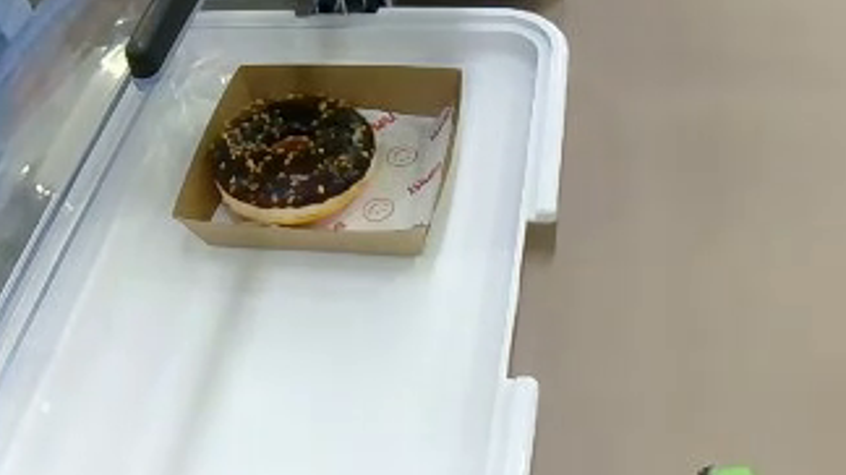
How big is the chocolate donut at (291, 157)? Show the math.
True size ~ 9.0 cm
Edges: (212, 159), (372, 159)
Apparent size = 372 - 212 = 160 px
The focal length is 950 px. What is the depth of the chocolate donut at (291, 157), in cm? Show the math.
Depth = focal length * true size / apparent size = 950 * 9.0 / 160 = 53.4 cm
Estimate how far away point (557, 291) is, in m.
0.476
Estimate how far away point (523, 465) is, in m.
0.386
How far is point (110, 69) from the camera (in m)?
0.327
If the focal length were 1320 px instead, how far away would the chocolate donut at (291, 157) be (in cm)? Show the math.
Depth = focal length * true size / apparent size = 1320 * 9.0 / 160 = 74.2 cm
